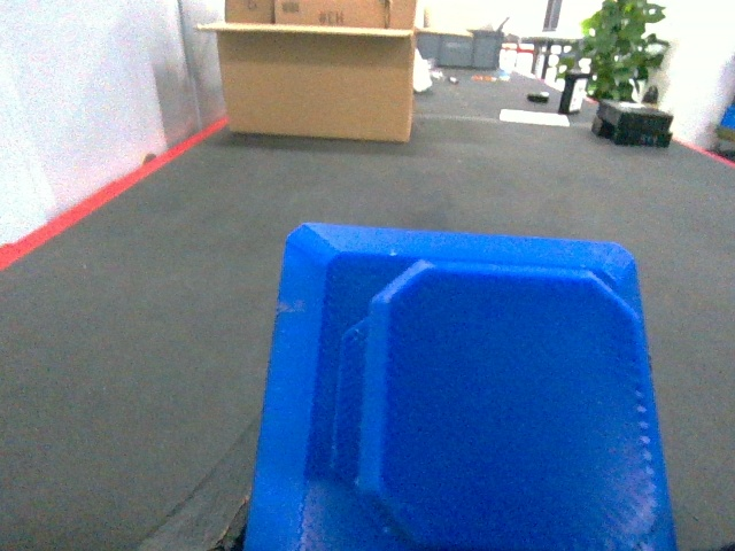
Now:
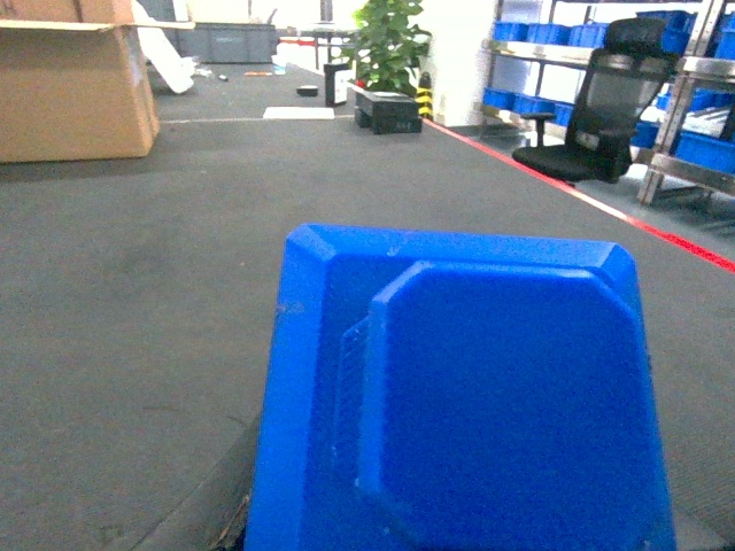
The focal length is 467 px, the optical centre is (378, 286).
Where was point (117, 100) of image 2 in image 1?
[398, 93]
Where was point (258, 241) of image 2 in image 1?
[520, 225]
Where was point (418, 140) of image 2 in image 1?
[664, 155]
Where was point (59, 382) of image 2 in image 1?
hidden
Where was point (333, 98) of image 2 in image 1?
[568, 106]
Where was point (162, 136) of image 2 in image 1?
[415, 127]
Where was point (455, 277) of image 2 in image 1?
on the gripper
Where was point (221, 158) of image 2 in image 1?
[470, 151]
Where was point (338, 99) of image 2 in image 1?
[572, 107]
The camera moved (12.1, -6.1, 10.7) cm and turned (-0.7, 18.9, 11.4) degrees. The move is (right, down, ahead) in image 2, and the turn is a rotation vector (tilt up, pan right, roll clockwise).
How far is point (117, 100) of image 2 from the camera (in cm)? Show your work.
Match in image 1: (398, 93)
Lens distortion: small
Without the rotation = (398, 93) rotated by (0.7, -18.9, -11.4) degrees = (198, 91)
Disparity in x = 198 - 117 = 81 px
Pixels from centre = 198 - 378 = -180 px
Depth = (focal length · move right - pixels from centre · move ahead) / disparity = (467 · 12.1 - (-180) · 10.7) / 81 = (5650.7 - (-1926)) / 81 = 7576.7 / 81 = 93.5 cm
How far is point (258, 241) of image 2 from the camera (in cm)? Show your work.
Match in image 1: (520, 225)
Lens distortion: small
Without the rotation = (520, 225) rotated by (0.7, -18.9, -11.4) degrees = (348, 211)
Disparity in x = 348 - 258 = 90 px
Pixels from centre = 348 - 378 = -30 px
Depth = (focal length · move right - pixels from centre · move ahead) / disparity = (467 · 12.1 - (-30) · 10.7) / 90 = (5650.7 - (-321)) / 90 = 5971.7 / 90 = 66.4 cm
